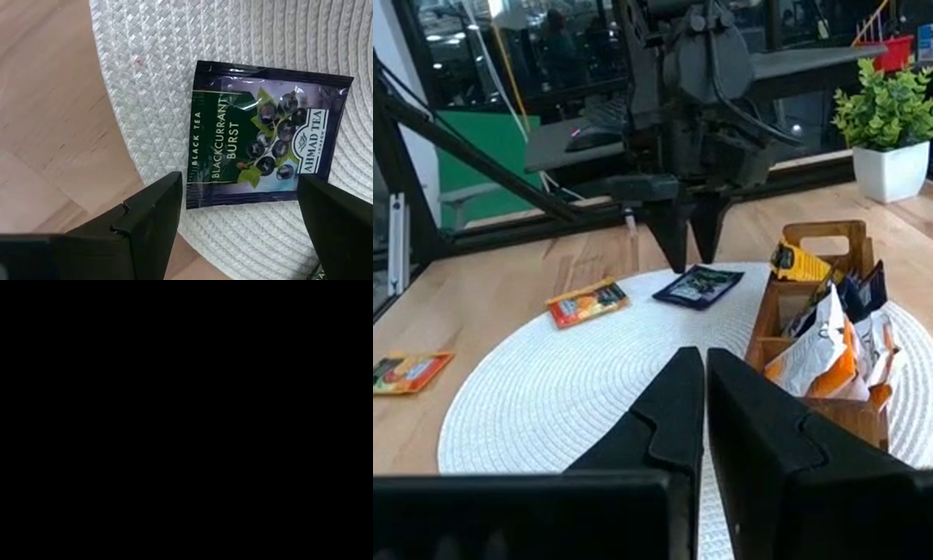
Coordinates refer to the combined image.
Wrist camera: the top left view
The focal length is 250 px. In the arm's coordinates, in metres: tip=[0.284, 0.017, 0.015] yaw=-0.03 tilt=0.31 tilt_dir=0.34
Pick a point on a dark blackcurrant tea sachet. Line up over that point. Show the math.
Dark blackcurrant tea sachet: pixel (263, 140)
Going straight down, the gripper lands at: (239, 180)
Error right in the picture: about 0.010 m
Error up in the picture: about 0.018 m
Picture right, in the arm's axes = (cos(yaw), sin(yaw)) = (cos(-0.03), sin(-0.03)) = (1.000, -0.030)
Picture up, in the arm's axes = (-sin(yaw), cos(yaw)) = (0.030, 1.000)
Move = error right * picture right + error up * picture up = 0.010 * (1.000, -0.030) + 0.018 * (0.030, 1.000) = (0.011, 0.018) m
Target = tip + move = (0.284, 0.017) + (0.011, 0.018) = (0.295, 0.035) m
Distance to move = sqrt(0.011^2 + 0.018^2) = 0.021 m
Lined up before moving (within 0.02 m)? 0.021 >= 0.02, so no
